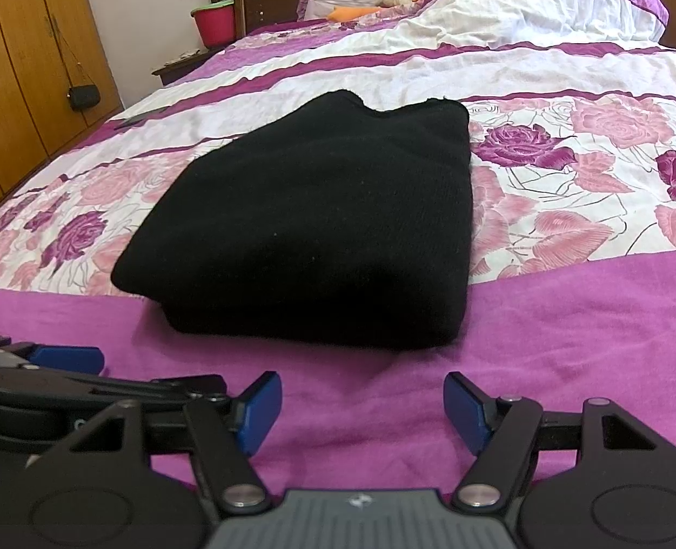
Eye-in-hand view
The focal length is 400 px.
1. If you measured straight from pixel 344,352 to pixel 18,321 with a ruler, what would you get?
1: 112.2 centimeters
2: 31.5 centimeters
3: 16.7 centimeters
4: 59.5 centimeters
2: 31.5 centimeters
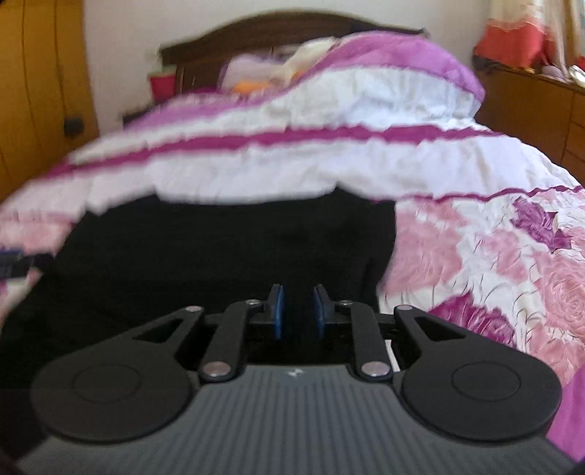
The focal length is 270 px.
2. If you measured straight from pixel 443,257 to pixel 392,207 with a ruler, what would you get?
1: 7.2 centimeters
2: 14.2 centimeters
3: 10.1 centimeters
1: 7.2 centimeters
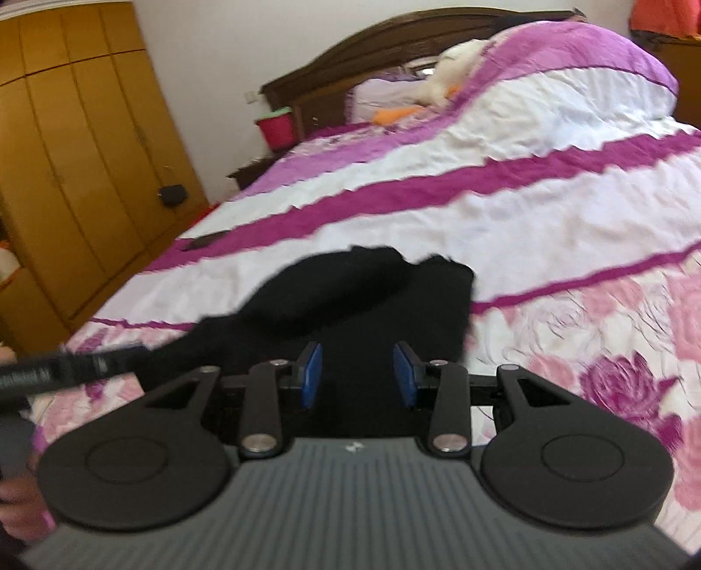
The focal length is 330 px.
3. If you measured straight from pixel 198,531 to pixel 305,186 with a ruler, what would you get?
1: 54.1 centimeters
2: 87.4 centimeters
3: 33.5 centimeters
2: 87.4 centimeters
